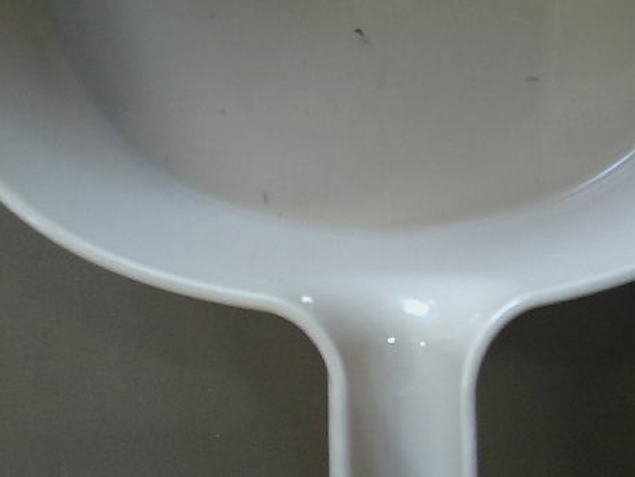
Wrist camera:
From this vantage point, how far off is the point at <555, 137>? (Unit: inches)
7.4in
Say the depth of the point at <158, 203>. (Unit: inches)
7.2in
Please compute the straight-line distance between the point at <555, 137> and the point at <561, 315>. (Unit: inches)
2.3in
